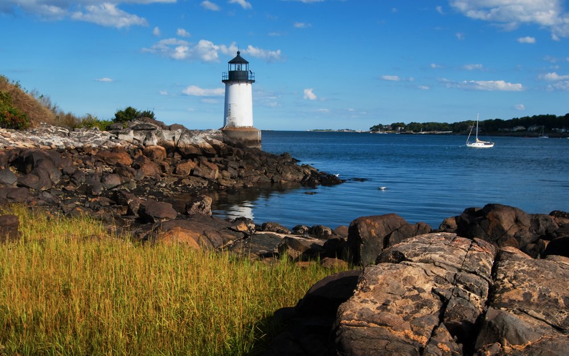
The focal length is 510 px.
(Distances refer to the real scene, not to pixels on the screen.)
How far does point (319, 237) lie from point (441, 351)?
13.0 m

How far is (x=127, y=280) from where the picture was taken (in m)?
6.81

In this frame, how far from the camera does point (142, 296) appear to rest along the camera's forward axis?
636cm

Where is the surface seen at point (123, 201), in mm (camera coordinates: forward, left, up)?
(19781, 6265, -928)

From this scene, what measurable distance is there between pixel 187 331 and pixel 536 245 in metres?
9.60

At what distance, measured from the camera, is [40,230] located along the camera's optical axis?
11.4 meters

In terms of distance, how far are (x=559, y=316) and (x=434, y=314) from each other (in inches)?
36.7

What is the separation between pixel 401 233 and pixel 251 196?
60.8ft

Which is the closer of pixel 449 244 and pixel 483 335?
pixel 483 335

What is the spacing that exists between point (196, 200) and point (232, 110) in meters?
35.8

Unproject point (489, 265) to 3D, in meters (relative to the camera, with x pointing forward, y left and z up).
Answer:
(4.68, -1.88, -0.80)

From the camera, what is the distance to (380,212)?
24547mm

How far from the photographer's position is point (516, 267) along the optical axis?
4.57 m

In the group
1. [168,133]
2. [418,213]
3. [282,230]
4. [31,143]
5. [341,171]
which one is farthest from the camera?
[341,171]

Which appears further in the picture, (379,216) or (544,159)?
(544,159)

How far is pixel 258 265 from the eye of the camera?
9.24 metres

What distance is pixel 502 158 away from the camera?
72.4 metres

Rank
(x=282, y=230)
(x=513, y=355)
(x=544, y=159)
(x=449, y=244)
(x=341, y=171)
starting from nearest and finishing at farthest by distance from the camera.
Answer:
1. (x=513, y=355)
2. (x=449, y=244)
3. (x=282, y=230)
4. (x=341, y=171)
5. (x=544, y=159)

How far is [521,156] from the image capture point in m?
78.7

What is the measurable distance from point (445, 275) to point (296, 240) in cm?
898

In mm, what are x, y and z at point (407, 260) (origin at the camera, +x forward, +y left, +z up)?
(4840, -1171, -784)

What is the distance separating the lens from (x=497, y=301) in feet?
13.8

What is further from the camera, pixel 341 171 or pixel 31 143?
pixel 341 171
